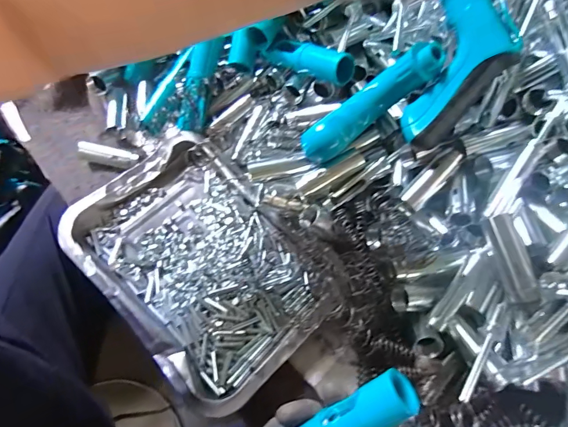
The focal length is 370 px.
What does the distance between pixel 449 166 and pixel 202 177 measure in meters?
0.259

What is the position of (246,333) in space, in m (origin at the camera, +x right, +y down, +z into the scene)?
(-0.035, 0.113, 0.357)

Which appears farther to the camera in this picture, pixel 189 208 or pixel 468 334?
pixel 189 208

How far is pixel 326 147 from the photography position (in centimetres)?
34.9

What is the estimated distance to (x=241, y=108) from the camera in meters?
0.453

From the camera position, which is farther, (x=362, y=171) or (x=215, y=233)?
(x=215, y=233)

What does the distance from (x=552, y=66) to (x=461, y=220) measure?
0.158 meters

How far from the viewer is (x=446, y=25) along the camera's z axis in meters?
0.325

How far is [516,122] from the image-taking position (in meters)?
0.344

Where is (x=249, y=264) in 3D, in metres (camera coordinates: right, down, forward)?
(-0.035, 0.053, 0.388)

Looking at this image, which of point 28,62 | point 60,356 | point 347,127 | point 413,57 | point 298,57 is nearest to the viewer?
point 28,62

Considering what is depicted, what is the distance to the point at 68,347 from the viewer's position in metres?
0.554

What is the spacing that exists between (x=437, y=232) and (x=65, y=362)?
529 millimetres

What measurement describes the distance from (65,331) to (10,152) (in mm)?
306

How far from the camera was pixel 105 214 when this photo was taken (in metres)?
0.405

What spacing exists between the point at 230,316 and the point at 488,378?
8.83 inches

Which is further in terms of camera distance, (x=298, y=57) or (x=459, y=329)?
(x=298, y=57)

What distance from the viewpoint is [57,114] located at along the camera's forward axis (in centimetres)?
48.7

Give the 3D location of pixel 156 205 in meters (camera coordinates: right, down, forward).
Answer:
(-0.142, -0.010, 0.420)

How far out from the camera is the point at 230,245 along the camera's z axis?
1.314ft

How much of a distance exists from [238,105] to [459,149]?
10.21 inches

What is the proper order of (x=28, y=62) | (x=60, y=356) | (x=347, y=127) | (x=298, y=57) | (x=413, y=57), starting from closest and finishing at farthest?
(x=28, y=62), (x=413, y=57), (x=347, y=127), (x=298, y=57), (x=60, y=356)

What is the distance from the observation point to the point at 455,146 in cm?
34.6
